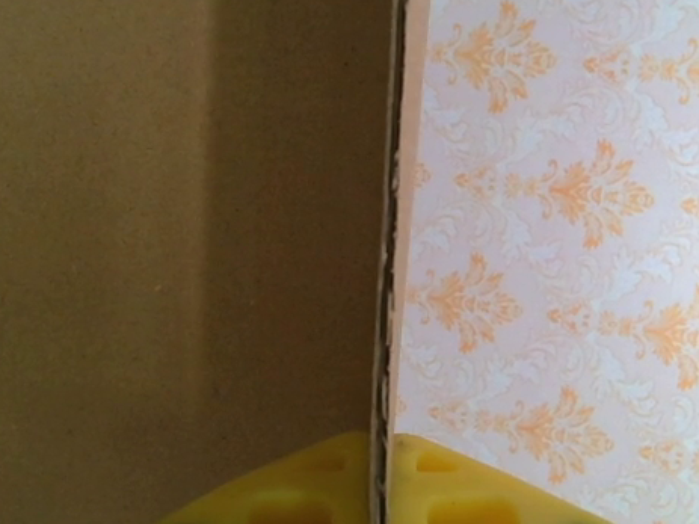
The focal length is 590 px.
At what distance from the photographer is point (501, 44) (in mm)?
320

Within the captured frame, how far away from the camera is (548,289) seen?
33.5cm

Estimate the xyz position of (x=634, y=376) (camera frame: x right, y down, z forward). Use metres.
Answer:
(0.163, 0.066, 0.330)

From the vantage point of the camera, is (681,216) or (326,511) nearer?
(326,511)

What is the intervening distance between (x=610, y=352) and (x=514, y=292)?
0.064 metres

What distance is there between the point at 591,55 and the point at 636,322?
0.151m

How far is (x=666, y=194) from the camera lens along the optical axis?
12.20 inches

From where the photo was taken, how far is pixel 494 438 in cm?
35.9

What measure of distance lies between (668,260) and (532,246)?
0.241 ft

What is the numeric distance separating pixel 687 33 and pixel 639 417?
0.213 metres

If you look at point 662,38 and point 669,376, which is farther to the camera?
point 669,376

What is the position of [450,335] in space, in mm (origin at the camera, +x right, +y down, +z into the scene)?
(61, 45, 356)

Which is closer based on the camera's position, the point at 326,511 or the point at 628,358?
the point at 326,511

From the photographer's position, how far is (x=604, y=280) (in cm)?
32.6

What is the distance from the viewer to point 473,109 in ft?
1.084

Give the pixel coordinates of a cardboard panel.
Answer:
(121,186)

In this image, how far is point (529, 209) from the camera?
0.331 metres

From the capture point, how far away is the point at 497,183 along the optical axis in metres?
0.334
